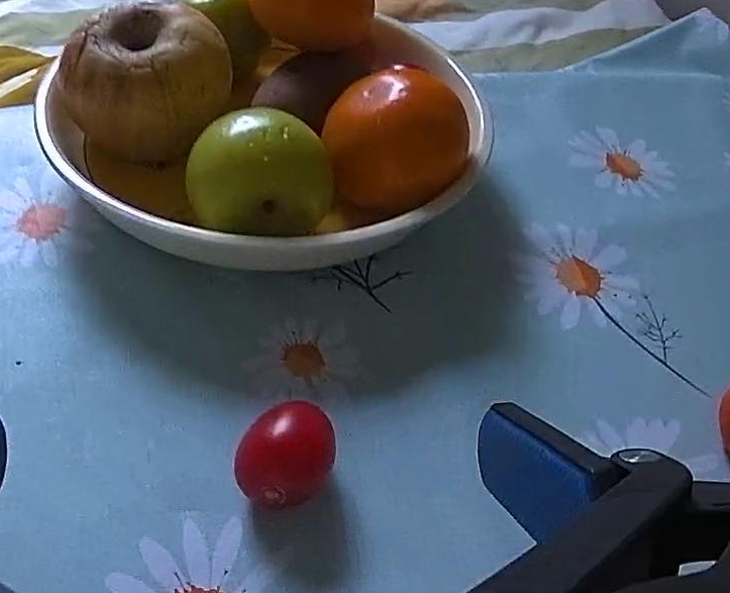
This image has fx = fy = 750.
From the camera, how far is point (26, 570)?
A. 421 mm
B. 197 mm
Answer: B.
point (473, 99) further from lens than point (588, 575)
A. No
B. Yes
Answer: B.
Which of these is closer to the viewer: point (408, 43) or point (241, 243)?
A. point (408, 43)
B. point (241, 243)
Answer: B.
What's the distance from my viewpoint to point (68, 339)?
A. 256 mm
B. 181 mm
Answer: A.
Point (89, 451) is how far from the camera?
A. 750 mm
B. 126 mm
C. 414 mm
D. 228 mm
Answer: D.
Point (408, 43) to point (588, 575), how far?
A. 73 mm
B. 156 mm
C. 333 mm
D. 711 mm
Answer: C.
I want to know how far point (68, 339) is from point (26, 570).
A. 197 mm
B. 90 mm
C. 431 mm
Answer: B.
